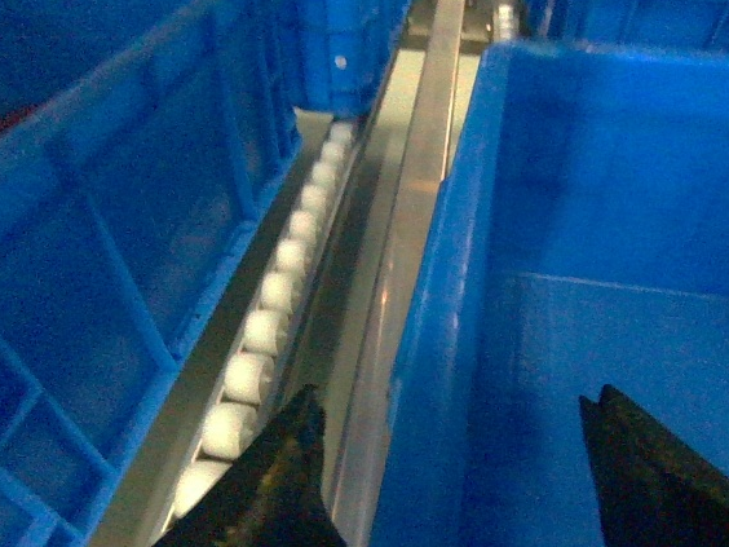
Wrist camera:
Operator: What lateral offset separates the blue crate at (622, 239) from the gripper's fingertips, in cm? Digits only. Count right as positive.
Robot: 12.4
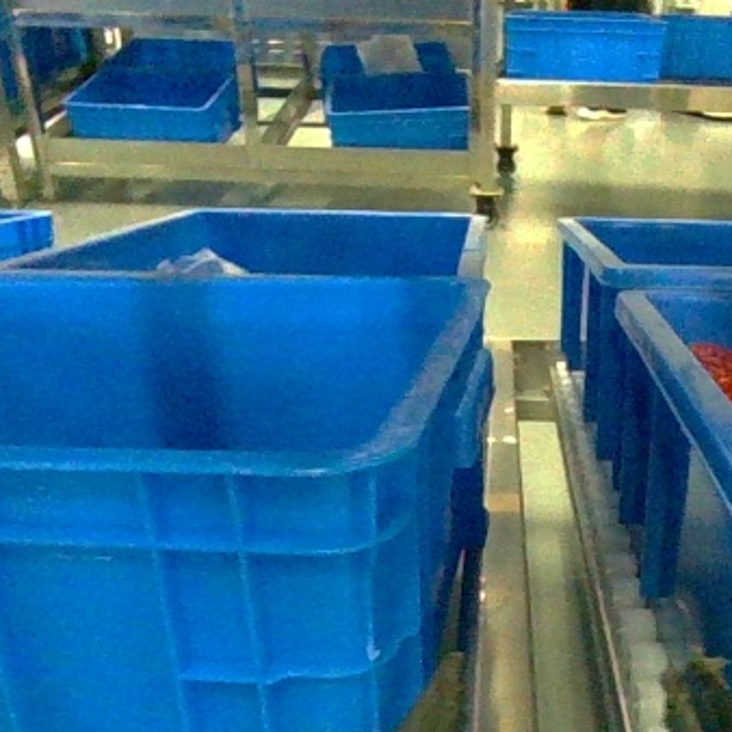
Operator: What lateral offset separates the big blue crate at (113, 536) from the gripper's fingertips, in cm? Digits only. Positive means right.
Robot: -12.7
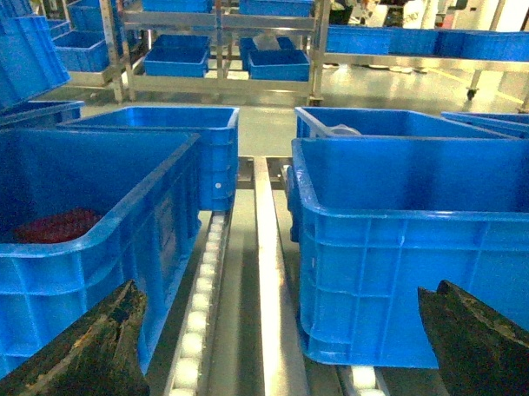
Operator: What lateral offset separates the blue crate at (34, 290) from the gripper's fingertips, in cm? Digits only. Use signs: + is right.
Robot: -14.3
